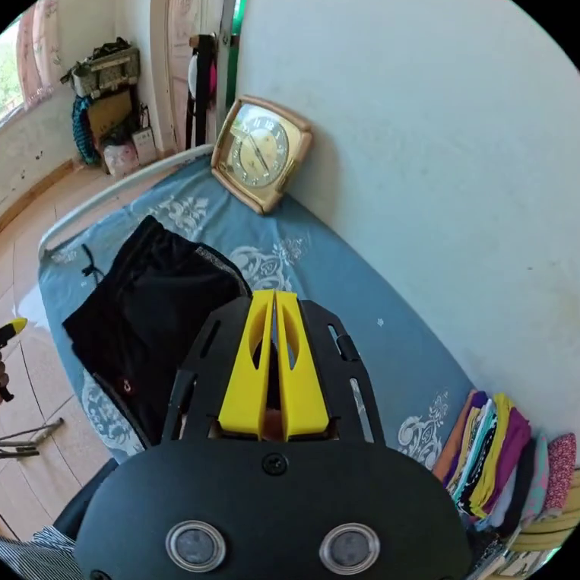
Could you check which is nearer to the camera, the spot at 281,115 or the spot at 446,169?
The spot at 446,169 is closer.

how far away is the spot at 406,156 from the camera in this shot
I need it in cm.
40.3cm or so.

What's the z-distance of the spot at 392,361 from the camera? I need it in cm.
It's roughly 54.7cm from the lens.

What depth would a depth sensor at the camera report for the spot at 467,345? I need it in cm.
Around 53.7cm.

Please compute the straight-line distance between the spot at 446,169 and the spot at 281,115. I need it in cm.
Best guess: 46.5cm.

